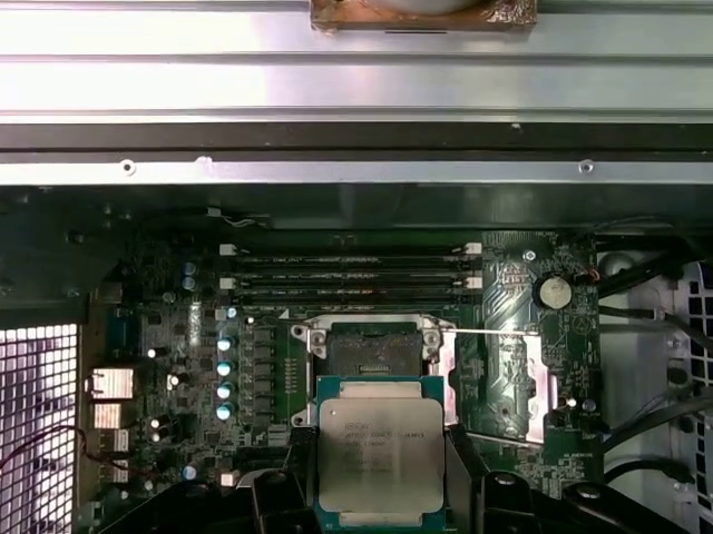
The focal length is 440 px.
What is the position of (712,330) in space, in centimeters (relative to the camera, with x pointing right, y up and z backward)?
(21.9, -3.6, -26.7)

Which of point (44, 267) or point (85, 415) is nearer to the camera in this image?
point (44, 267)

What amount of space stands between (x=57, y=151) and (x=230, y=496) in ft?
0.364

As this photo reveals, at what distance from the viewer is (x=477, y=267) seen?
10.35 inches

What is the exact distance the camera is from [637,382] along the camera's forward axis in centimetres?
29.0

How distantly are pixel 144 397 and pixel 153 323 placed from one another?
0.046 metres

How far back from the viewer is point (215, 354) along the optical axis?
27.5 centimetres

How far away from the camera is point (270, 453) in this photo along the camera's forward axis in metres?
0.271

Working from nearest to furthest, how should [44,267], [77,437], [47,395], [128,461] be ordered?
[44,267], [77,437], [128,461], [47,395]

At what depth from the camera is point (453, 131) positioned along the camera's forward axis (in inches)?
5.16

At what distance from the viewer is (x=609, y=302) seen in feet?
0.969

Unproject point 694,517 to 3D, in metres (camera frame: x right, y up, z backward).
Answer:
(0.218, -0.158, -0.280)

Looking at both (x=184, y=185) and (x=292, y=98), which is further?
(x=292, y=98)

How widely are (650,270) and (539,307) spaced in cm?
8.0

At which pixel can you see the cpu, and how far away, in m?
[379,456], 0.149 m

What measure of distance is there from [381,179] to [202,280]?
183 millimetres

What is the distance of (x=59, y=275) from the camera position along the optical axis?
0.640ft

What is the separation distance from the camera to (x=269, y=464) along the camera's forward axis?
26.9 centimetres
